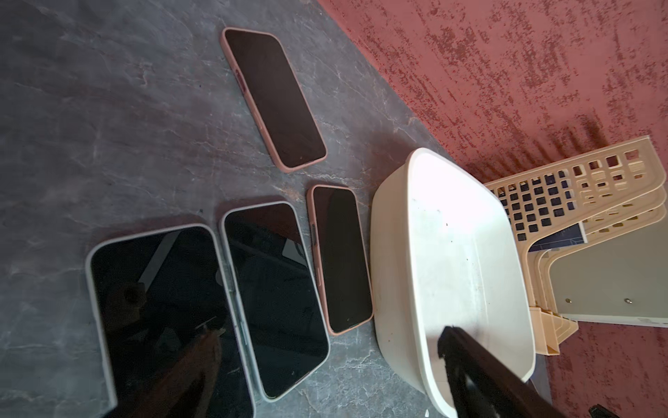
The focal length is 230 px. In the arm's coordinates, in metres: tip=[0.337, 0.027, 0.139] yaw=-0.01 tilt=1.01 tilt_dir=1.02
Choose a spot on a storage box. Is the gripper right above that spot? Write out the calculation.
Storage box: at (451, 253)
Spot straight below the gripper: (235, 319)
Offset right in the image ≈ 0.392 m
Offset up in the image ≈ 0.087 m
Image right, in the arm's axes = (cos(yaw), sin(yaw)) = (cos(-0.01), sin(-0.01)) = (1.000, -0.010)
Image up, in the arm's axes = (-sin(yaw), cos(yaw)) = (0.010, 1.000)
Move = offset right * image right + offset up * image up = 0.392 * (1.000, -0.010) + 0.087 * (0.010, 1.000) = (0.393, 0.083) m
Target = tip + move = (0.337, 0.027) + (0.393, 0.083) = (0.730, 0.110) m
Distance to move = sqrt(0.393^2 + 0.083^2) = 0.402 m
Lined up (within 0.02 m)? 0.402 >= 0.02, so no
